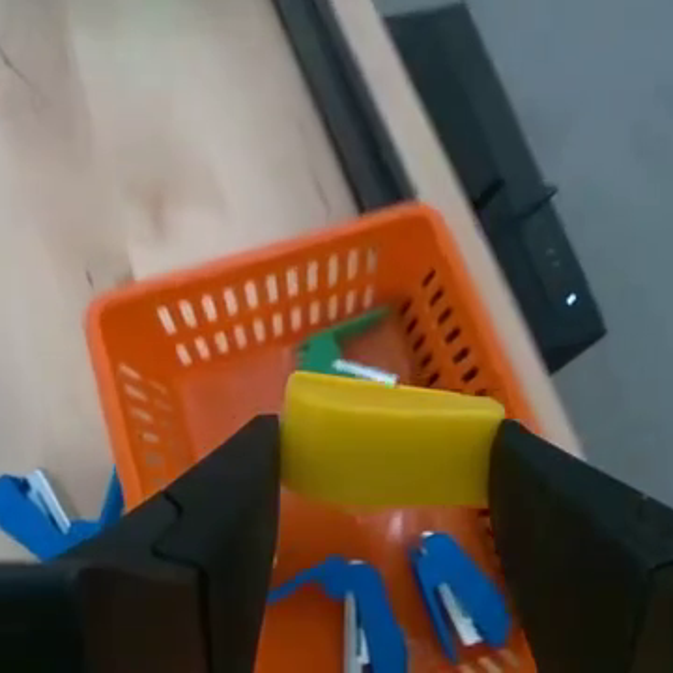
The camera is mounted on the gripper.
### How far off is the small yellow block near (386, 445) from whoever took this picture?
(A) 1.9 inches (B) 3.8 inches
(B) 3.8 inches

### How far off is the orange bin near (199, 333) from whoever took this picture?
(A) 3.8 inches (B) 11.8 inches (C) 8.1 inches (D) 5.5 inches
(C) 8.1 inches

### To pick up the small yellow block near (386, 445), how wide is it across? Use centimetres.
1.9 centimetres

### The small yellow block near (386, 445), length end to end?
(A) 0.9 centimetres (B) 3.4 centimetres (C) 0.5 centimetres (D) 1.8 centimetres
(B) 3.4 centimetres

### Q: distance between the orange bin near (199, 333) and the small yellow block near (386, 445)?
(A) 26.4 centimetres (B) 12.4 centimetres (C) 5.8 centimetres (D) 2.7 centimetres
(B) 12.4 centimetres

